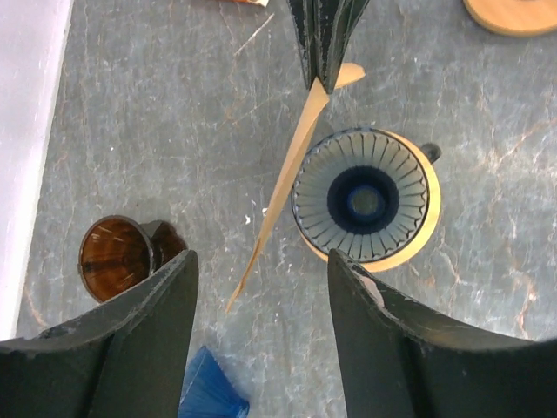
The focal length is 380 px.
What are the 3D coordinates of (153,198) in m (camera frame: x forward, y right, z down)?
(0.504, -0.169, -0.013)

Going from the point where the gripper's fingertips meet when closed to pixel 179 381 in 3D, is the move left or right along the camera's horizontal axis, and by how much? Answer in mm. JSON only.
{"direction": "left", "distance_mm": 23}

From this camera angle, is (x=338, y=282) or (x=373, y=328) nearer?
(x=373, y=328)

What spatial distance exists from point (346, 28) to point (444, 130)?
272mm

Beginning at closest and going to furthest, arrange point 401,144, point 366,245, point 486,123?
1. point 401,144
2. point 366,245
3. point 486,123

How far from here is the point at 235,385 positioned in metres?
0.457

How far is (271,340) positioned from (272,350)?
12mm

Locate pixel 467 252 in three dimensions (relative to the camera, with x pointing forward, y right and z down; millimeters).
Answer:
(388, 192, 45)

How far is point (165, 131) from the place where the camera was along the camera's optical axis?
1.648 ft

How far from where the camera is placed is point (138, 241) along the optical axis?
0.476 m

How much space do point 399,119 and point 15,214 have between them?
0.567m

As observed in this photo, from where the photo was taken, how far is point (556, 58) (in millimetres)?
372

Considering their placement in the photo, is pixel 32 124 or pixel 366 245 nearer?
pixel 366 245

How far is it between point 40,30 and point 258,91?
1.188 ft

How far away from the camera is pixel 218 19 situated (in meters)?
0.485

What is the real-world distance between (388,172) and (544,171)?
0.183 m

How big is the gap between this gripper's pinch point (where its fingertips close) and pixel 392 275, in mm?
295

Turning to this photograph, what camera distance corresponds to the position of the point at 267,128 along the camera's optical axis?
1.506 feet

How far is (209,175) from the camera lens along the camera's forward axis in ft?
1.575

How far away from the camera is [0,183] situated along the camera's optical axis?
1.758 ft

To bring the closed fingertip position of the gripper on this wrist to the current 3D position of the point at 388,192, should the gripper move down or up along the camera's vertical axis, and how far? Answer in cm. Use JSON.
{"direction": "up", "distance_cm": 3.2}

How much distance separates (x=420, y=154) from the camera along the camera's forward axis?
26.5cm

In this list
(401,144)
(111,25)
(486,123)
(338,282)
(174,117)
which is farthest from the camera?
(111,25)

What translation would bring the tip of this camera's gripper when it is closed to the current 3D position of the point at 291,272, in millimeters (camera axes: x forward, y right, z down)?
(294, 21, 55)

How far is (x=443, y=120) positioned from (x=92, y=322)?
15.87 inches

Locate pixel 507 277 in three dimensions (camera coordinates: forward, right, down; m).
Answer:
(0.377, 0.226, 0.068)

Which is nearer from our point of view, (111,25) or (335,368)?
(335,368)
